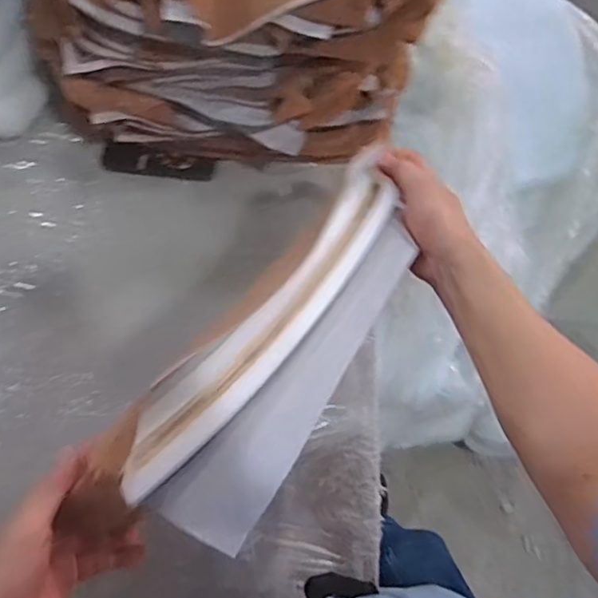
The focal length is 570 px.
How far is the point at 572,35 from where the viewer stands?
124.2cm

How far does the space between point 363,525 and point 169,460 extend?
30.6 cm

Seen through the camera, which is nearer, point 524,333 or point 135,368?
point 524,333

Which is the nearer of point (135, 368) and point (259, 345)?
point (259, 345)

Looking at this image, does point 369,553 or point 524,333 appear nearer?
point 524,333

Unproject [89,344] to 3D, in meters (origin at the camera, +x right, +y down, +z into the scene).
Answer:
(-0.269, 0.058, 0.727)

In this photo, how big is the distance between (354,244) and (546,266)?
862 mm

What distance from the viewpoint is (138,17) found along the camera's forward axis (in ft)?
2.002

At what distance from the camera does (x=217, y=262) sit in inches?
30.84

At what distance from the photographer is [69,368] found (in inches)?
27.91

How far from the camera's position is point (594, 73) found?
1221mm

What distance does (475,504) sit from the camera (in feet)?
4.388

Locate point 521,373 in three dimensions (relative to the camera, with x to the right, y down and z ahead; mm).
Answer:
(183, 61, 465)

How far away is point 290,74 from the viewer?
2.193 feet

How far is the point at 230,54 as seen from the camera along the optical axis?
655mm

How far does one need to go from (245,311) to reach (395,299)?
2.068ft

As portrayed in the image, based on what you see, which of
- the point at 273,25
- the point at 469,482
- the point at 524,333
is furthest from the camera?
the point at 469,482

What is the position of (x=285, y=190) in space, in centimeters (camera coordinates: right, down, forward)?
(-2.0, -15.6, 81.3)

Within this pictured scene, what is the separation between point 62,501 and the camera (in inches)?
15.72

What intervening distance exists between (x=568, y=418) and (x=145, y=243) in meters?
0.581

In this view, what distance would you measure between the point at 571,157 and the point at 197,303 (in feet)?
2.916

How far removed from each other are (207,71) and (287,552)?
0.565m

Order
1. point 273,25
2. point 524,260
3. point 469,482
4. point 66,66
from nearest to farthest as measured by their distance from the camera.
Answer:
point 273,25 → point 66,66 → point 524,260 → point 469,482
